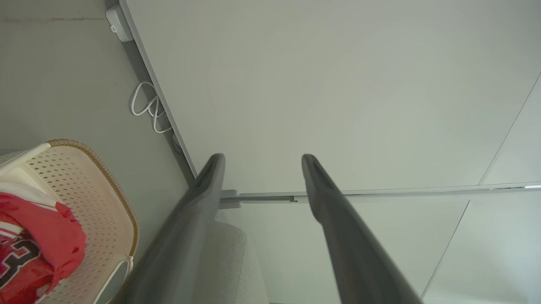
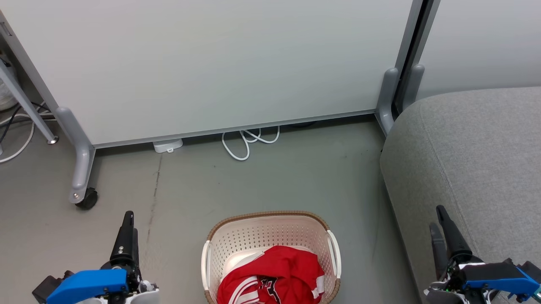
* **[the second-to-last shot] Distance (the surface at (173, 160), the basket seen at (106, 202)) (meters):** 0.461
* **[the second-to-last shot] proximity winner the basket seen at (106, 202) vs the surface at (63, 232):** surface at (63, 232)
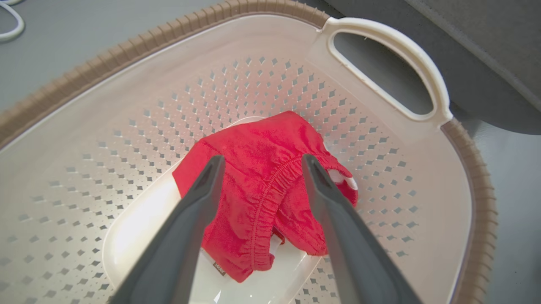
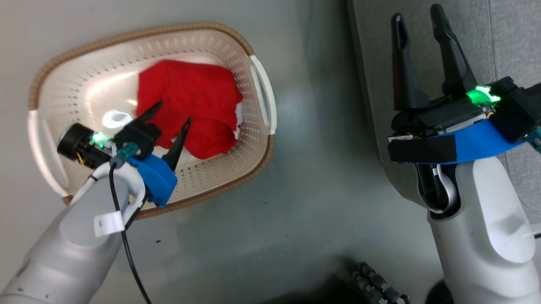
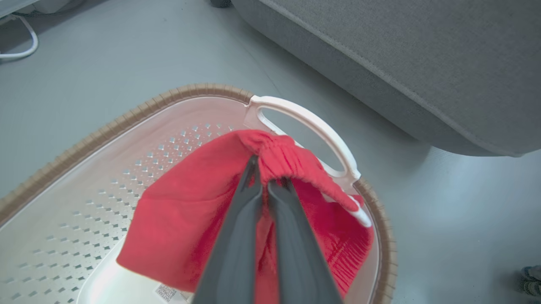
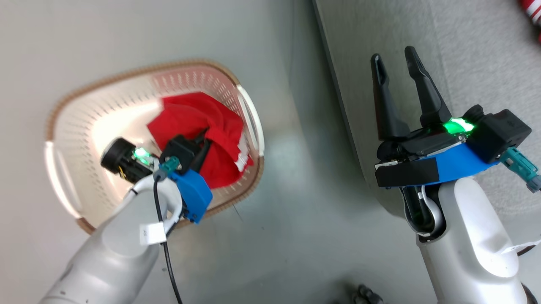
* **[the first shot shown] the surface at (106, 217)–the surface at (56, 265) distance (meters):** 0.144
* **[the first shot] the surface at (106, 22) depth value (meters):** 0.579
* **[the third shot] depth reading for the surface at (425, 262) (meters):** 0.126
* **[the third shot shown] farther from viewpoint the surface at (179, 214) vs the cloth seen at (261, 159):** cloth seen at (261, 159)
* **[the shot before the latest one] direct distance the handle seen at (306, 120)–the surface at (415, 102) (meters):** 0.201
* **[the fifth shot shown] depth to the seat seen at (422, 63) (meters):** 0.235
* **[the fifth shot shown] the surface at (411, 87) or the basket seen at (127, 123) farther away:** surface at (411, 87)
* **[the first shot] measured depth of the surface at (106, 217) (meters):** 0.439
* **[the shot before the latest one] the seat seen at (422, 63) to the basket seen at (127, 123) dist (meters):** 0.312
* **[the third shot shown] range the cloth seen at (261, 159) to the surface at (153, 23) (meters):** 0.315
